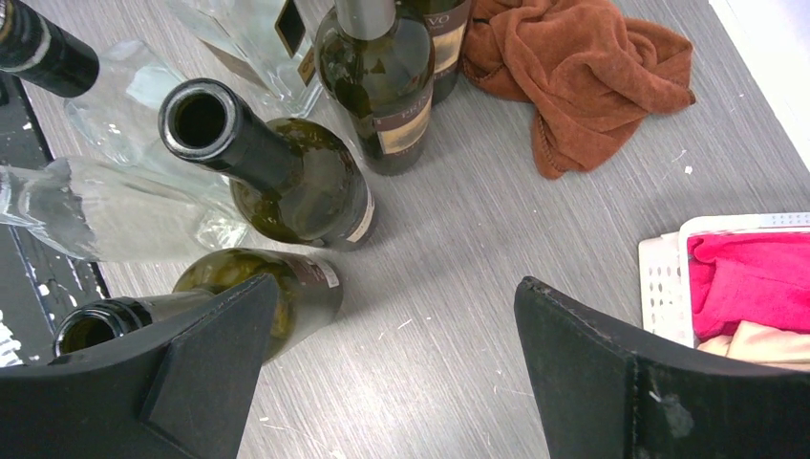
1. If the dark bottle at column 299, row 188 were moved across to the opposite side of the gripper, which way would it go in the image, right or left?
right
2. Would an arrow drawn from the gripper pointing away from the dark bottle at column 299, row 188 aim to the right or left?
right
